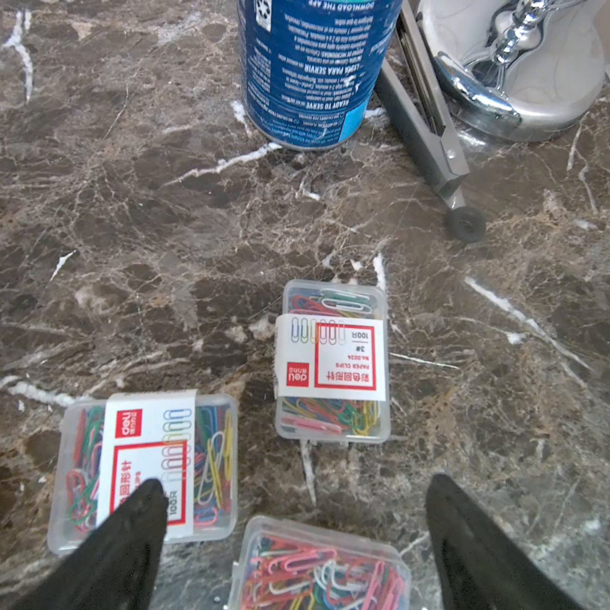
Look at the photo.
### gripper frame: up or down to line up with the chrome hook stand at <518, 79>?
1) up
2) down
1)

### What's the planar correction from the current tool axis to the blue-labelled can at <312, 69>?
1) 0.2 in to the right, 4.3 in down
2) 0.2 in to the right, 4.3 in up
2)

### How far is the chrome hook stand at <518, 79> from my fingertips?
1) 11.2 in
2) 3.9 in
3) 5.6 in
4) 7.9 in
1)

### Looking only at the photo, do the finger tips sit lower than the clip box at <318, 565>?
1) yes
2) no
2)

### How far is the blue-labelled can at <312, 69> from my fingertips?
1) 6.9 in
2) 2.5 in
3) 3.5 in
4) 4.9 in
1)

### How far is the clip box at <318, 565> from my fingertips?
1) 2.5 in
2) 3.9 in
1)

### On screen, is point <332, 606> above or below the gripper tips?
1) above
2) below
2)

